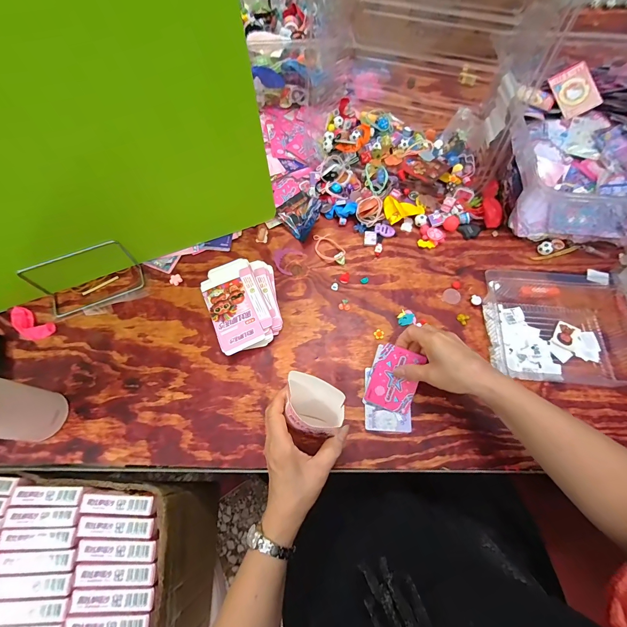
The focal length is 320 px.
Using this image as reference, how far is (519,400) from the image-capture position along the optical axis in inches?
13.70

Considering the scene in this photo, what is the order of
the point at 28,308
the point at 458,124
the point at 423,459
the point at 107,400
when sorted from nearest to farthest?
the point at 423,459 → the point at 107,400 → the point at 28,308 → the point at 458,124

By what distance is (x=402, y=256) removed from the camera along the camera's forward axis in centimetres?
57.3

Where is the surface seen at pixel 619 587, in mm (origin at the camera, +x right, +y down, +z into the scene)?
(332, 298, 343)

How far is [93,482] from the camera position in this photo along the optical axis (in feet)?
1.37

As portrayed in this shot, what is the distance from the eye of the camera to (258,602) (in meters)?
0.30

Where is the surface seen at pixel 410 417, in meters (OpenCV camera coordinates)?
(0.136, 0.146, 0.446)

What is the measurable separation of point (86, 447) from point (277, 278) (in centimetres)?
37.1

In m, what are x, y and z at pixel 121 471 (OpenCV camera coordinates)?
(-0.259, 0.213, 0.429)

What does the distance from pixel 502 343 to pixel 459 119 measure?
436 mm

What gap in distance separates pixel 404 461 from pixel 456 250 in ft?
1.20

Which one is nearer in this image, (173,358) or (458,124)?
(173,358)

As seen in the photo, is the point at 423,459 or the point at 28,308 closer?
the point at 423,459

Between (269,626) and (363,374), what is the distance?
29.6cm

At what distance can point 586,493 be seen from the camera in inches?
12.31

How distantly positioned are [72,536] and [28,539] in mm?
54

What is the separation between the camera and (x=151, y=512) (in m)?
0.39

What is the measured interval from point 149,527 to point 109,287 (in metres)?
0.38

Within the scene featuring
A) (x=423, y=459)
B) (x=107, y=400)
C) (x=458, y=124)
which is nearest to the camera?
(x=423, y=459)

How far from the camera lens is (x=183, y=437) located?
44.6 cm

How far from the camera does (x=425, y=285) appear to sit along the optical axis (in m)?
0.54

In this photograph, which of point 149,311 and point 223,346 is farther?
point 149,311

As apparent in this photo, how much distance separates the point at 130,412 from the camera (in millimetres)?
461
